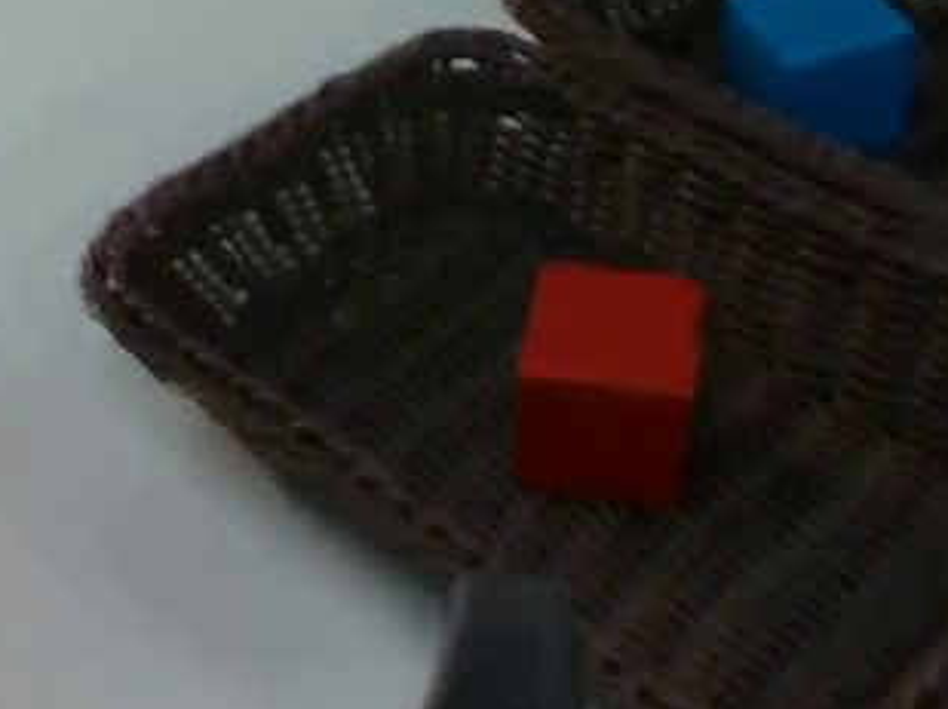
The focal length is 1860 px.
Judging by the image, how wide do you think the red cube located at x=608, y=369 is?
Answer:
50mm
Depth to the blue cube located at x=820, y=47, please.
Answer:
642mm
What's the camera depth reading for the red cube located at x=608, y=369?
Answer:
529mm
